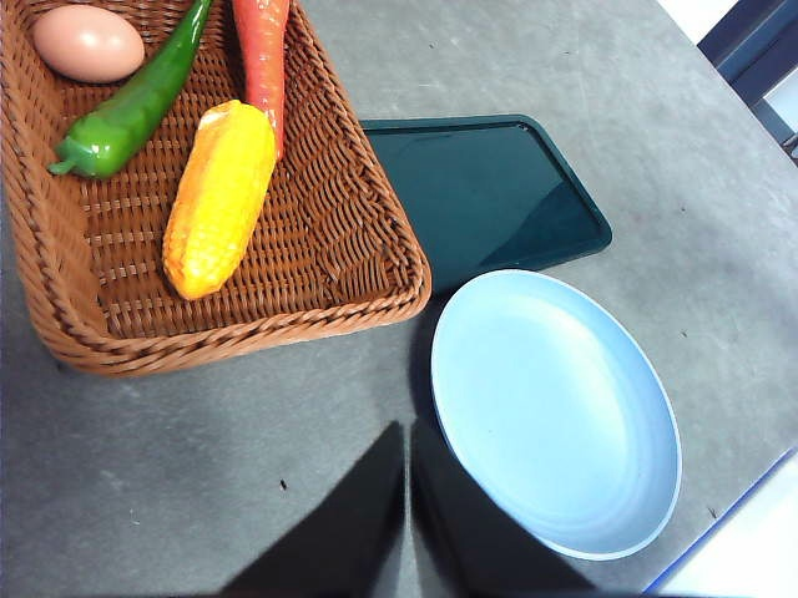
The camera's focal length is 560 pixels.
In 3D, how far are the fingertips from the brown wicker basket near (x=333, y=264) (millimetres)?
Around 251 millimetres.
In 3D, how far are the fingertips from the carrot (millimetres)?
Around 348 millimetres.
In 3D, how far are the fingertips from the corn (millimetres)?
Around 231 millimetres.
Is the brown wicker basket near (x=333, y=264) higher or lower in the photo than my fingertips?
Higher.
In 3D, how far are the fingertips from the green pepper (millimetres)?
Around 271 millimetres.
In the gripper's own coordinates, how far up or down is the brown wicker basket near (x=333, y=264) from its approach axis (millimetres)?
35 millimetres down.
